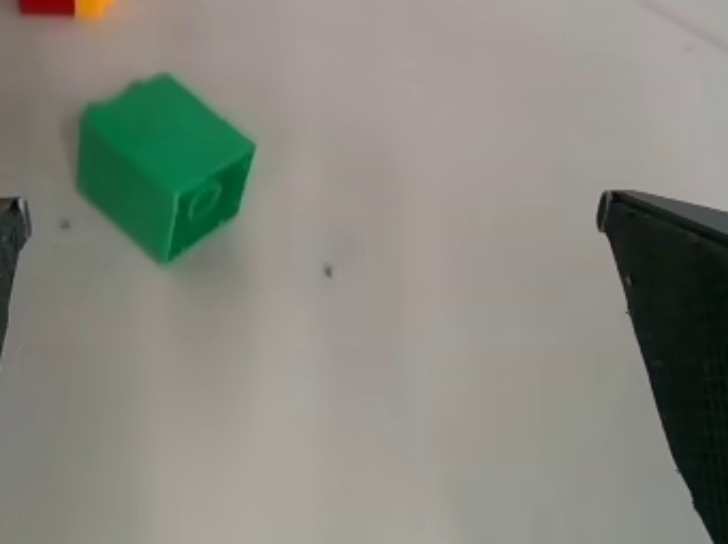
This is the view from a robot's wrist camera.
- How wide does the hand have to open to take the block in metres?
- Something like 0.050m.
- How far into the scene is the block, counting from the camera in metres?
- It's 0.224m away.
